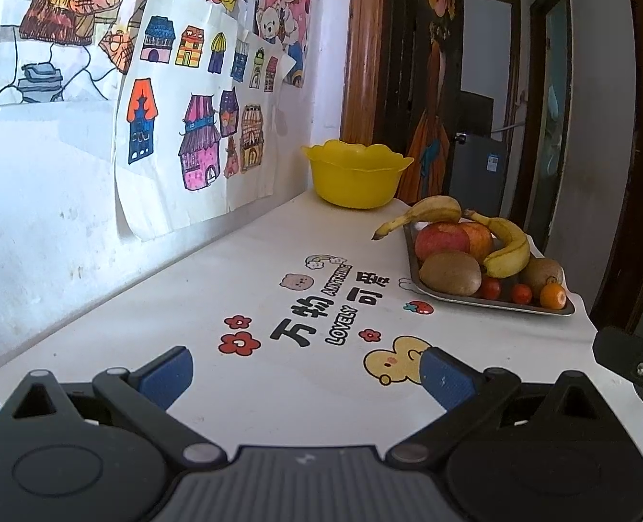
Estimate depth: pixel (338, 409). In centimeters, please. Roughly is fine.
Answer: Approximately 21 cm.
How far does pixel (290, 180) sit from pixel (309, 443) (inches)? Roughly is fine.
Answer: Approximately 23 in.
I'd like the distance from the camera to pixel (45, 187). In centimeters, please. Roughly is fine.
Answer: Approximately 20 cm.
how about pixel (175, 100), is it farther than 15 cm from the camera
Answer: Yep.
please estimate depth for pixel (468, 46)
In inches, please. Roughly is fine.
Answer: Approximately 83 in.
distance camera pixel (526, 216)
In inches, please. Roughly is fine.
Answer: Approximately 90 in.
